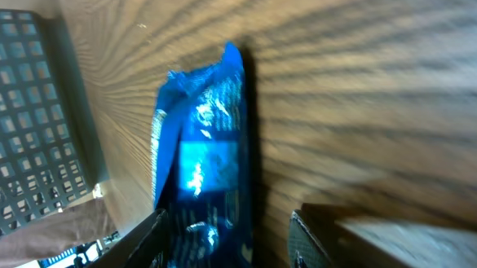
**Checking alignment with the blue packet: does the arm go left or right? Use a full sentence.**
To reach the blue packet, the hand has to go left.

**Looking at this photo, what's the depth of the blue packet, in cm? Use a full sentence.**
The blue packet has a depth from the camera of 10.2 cm.

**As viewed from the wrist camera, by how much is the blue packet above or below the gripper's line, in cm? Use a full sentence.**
The vertical component of the blue packet's offset from the gripper axis, in the wrist image, is 2.6 cm up.

